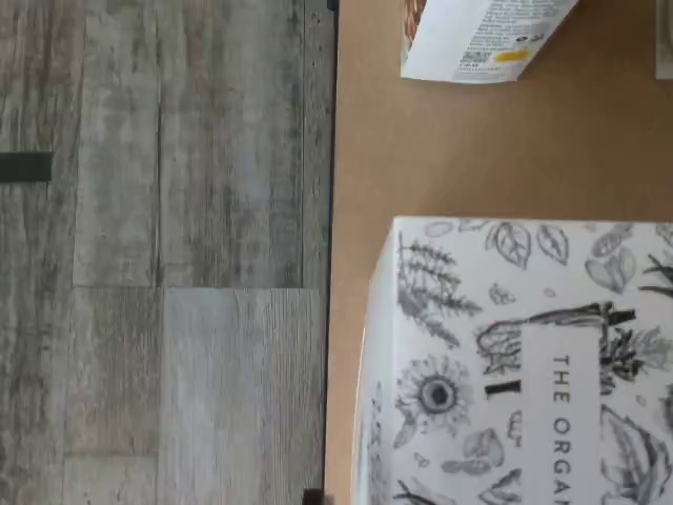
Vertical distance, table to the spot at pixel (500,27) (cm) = 6.3
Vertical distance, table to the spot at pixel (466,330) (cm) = 18.5
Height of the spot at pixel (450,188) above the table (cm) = 0.0
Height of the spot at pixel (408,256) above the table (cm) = 18.3
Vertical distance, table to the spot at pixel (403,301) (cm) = 18.3
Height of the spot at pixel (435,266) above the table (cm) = 18.4
